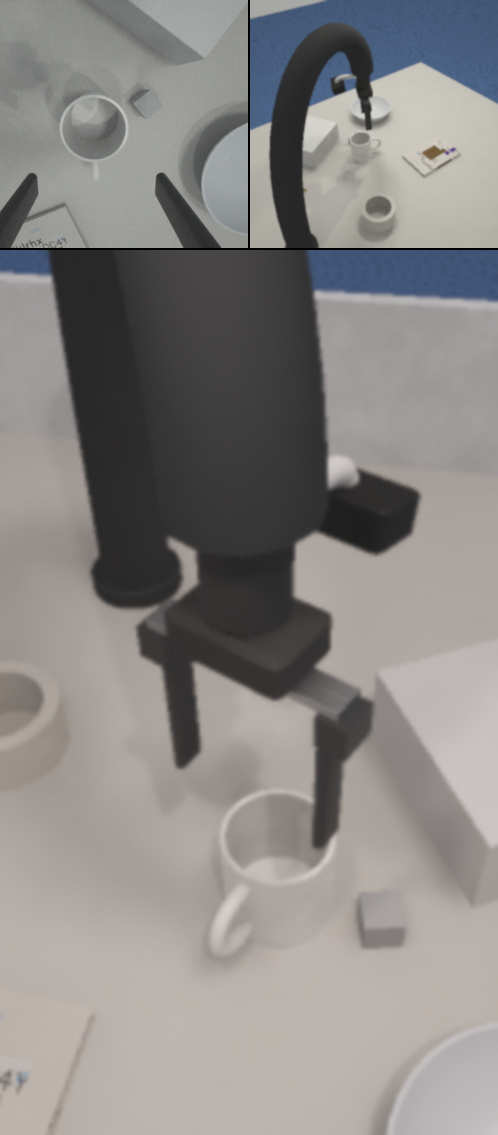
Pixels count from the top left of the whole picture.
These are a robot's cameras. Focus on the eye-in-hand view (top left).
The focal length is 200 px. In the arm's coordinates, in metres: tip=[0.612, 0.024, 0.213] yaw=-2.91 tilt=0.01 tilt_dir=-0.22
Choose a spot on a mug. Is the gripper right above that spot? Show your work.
Mug: pixel (94, 129)
Where the gripper would land: (97, 135)
Offset right in the image ≈ -0.004 m
Offset up in the image ≈ 0.009 m
Image right, in the arm's axes = (cos(yaw), sin(yaw)) = (cos(-2.91), sin(-2.91)) = (-0.973, -0.230)
Image up, in the arm's axes = (-sin(yaw), cos(yaw)) = (0.230, -0.973)
Move = offset right * image right + offset up * image up = -0.004 * (-0.973, -0.230) + 0.009 * (0.230, -0.973) = (0.006, -0.008) m
New position = tip + move = (0.612, 0.024) + (0.006, -0.008) = (0.618, 0.016) m
Length of the move = sqrt(0.006^2 + (-0.008)^2) = 0.010 m
Lined up (within 0.02 m)? 0.010 < 0.02, so yes
